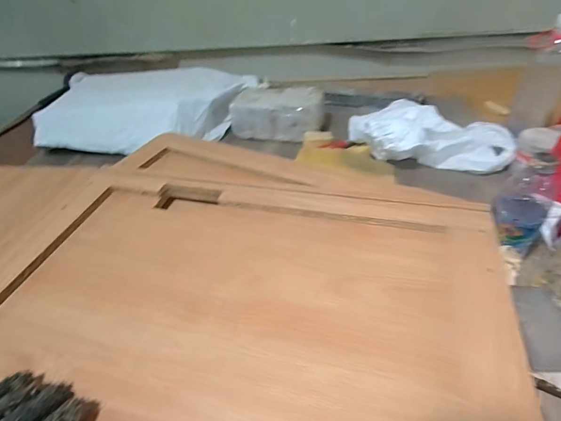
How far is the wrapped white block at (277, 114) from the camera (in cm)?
88.6
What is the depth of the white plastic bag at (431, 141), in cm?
73.4
